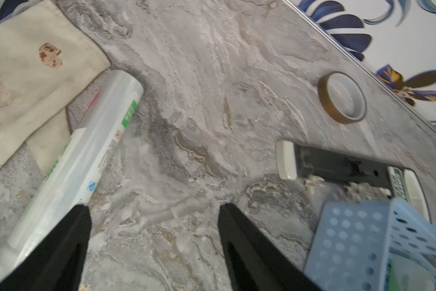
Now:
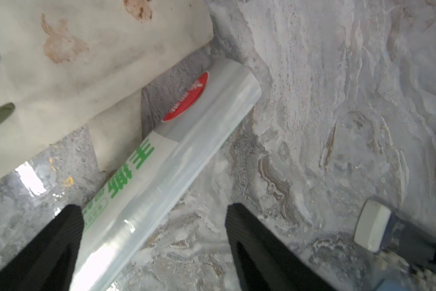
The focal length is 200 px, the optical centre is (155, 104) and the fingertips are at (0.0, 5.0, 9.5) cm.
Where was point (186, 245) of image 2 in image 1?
[133, 222]
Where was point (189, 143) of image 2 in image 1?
[97, 130]
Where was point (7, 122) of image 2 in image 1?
out of view
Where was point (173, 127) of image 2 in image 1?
[85, 123]
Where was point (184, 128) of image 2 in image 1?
[94, 122]
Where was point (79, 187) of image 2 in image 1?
[30, 196]
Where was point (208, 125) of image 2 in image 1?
[110, 114]
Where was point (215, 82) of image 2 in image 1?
[110, 87]
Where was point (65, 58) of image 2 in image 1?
[4, 104]
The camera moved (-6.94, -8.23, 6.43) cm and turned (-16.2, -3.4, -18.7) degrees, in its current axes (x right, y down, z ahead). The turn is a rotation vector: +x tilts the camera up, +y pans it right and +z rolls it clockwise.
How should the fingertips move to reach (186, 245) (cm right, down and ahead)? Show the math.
Match in image 1: (133, 222)
Lens distortion: small
Corrected for the turn = (133, 222) rotated by (16.2, 3.4, 18.7) degrees = (123, 146)
Disparity in y = 146 - 245 = -99 px
Pixels from centre = 146 - 104 = 42 px
Depth = (focal length × move down - pixels from centre × move ahead) / disparity = (200 × (-8.23) - 42 × 6.43) / (-99) = (-1646 - 270.06) / (-99) = -1916.06 / (-99) = 19.4 cm
Right of the camera ≈ 3.0 cm
Down from the camera ≈ 12.9 cm
From the fingertips = (right, down, depth) - fingertips = (3.0, 12.9, 19.4) - (0.0, 5.0, 9.5) = (3.0, 7.9, 9.9) cm
Between the fingers? no
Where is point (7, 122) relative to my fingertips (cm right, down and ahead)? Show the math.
Match in image 1: out of view, so can't triangulate
Estimated depth ≈ 14.5 cm
Right of the camera = (x - centre x) × depth / focal length = (7 - 155) × 14.5 / 200 = -10.7 cm
Down from the camera = (y - centre y) × depth / focal length = (122 - 104) × 14.5 / 200 = 1.3 cm
From the fingertips = (right, down, depth) - fingertips = (-10.7, 1.3, 14.5) - (0.0, 5.0, 9.5) = (-10.7, -3.7, 5.0) cm
Between the fingers? no
